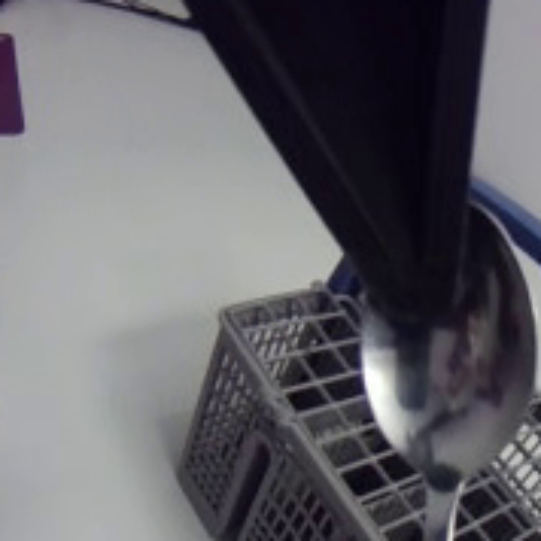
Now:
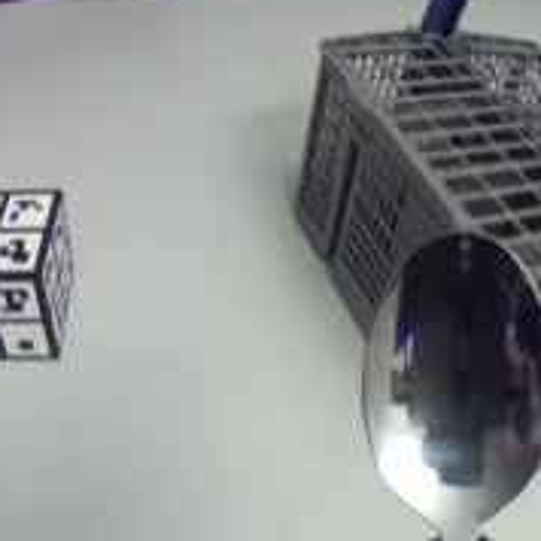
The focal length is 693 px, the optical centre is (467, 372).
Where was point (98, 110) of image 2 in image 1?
out of view
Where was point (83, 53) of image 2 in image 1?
out of view
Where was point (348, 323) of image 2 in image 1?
out of view
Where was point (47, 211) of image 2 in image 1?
out of view
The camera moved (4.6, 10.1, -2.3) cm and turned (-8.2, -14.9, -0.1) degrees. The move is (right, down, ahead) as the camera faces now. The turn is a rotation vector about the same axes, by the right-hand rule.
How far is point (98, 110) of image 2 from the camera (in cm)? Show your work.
Match in image 1: out of view, so can't triangulate
Estimated depth ≈ 42.2 cm
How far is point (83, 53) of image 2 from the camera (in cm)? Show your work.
Match in image 1: out of view, so can't triangulate
Estimated depth ≈ 46.0 cm
